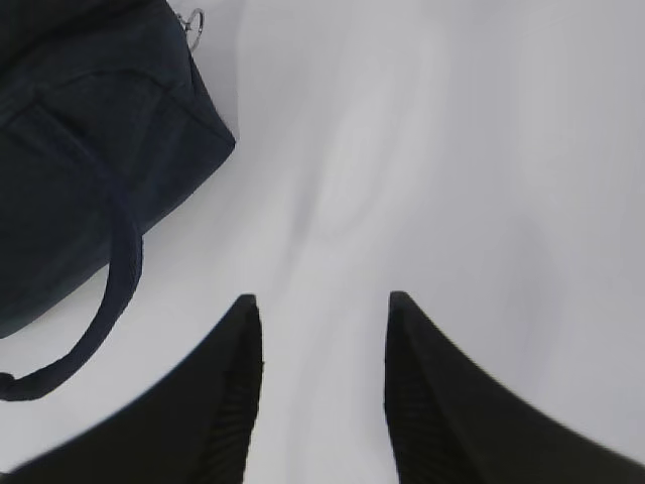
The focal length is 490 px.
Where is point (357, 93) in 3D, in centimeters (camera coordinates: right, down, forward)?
(2.7, -10.8, 40.9)

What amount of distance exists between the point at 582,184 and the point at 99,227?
1.204 ft

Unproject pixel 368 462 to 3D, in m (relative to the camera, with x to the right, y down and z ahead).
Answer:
(0.035, 0.191, 0.400)

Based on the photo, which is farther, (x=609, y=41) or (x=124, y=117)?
(x=609, y=41)

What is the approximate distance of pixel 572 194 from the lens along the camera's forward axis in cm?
41.1

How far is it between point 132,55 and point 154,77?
0.020 metres

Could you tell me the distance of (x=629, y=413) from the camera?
40.6 cm

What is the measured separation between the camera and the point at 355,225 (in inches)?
15.96

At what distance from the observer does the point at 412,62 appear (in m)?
0.411

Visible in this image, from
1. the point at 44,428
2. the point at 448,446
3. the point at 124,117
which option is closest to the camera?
the point at 448,446

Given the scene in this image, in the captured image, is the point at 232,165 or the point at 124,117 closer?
the point at 124,117

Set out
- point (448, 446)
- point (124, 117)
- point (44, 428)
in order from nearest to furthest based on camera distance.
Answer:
1. point (448, 446)
2. point (124, 117)
3. point (44, 428)

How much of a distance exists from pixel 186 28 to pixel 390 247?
24.5 centimetres

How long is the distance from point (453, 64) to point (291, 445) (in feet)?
1.107

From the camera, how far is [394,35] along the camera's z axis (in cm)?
41.2

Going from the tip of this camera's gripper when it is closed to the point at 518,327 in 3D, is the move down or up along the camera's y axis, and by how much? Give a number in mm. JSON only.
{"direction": "down", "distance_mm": 59}

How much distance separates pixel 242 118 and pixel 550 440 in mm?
373

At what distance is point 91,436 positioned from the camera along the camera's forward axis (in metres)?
0.066

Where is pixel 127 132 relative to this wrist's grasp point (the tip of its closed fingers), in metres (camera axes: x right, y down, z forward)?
(-0.109, -0.076, 0.156)

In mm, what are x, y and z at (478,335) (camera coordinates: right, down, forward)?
(125, 91, 405)

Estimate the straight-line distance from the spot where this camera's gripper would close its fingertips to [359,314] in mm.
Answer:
288

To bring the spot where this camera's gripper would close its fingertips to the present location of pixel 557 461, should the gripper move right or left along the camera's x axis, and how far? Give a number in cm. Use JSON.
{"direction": "right", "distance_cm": 2.9}

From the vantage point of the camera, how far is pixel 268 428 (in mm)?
399

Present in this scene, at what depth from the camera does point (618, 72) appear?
41.5cm

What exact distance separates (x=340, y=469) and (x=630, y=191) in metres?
0.328

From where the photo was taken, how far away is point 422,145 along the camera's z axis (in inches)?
16.10
